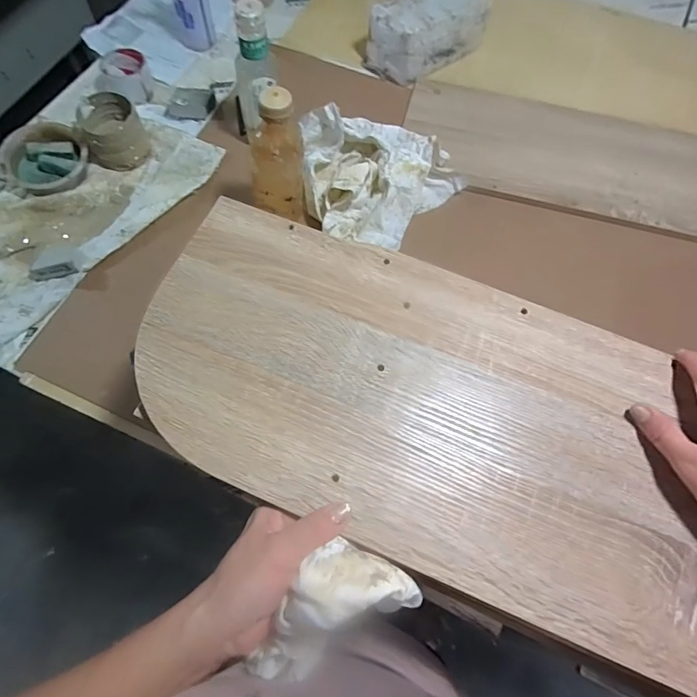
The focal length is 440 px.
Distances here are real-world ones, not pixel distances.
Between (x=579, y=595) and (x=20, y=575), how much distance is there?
1.645 meters

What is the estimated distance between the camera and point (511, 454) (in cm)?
34.4

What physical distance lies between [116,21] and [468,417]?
105.8cm

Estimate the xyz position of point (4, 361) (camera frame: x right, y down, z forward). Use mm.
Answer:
(-478, 18, 593)

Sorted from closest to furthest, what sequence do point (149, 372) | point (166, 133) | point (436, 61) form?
1. point (149, 372)
2. point (166, 133)
3. point (436, 61)

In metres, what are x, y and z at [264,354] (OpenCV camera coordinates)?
(-0.069, 0.005, 0.360)

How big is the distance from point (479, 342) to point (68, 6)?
2.012 metres

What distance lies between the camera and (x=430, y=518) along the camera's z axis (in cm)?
31.7

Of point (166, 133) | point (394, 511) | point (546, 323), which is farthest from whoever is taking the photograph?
point (166, 133)

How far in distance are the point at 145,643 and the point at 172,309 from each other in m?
0.245

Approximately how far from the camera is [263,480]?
322 mm

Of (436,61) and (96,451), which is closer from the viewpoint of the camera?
(436,61)

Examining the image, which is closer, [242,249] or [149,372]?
[149,372]

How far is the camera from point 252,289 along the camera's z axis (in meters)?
0.385

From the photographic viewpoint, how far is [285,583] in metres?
0.288

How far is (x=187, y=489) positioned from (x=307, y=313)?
1352 mm

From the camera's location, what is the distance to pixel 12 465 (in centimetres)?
141.4

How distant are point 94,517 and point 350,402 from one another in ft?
4.722

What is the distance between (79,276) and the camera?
63.3 centimetres

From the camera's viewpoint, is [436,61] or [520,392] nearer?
[520,392]

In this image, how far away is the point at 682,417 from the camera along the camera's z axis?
360 millimetres

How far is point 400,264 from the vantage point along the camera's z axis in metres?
0.409

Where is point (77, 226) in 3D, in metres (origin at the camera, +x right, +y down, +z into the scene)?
(-0.435, -0.195, 0.695)
